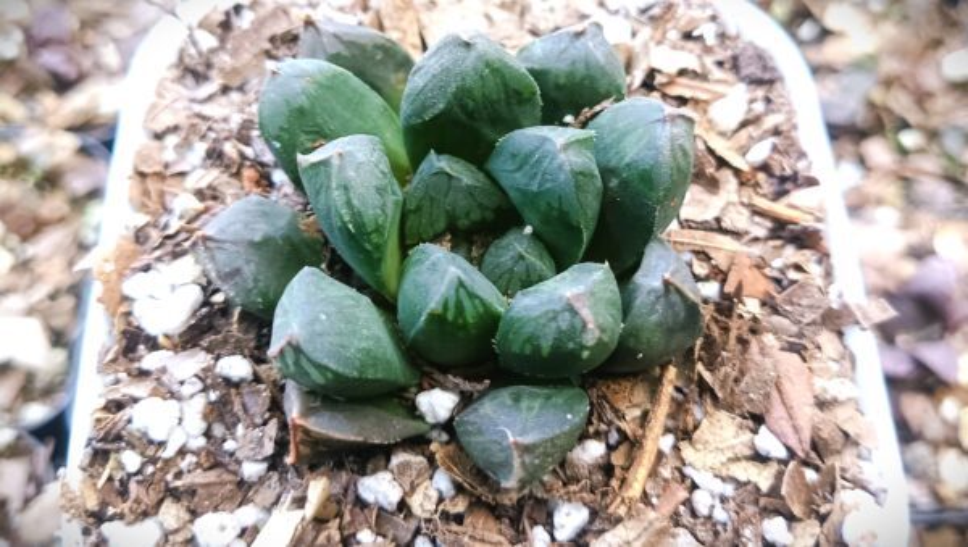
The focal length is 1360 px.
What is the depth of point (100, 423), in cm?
16.4
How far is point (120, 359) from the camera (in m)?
0.169
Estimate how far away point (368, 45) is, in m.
0.167
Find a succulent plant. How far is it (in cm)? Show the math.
Location: (460, 241)
Opposite edges: (233, 294), (688, 183)
Size in the image = sqrt((688 - 233)^2 + (294 - 183)^2) = 468 px
Actual size: about 5.2 cm
Depth = focal length * actual size / size in the image = 1360 * 5.2 / 468 = 15.1 cm
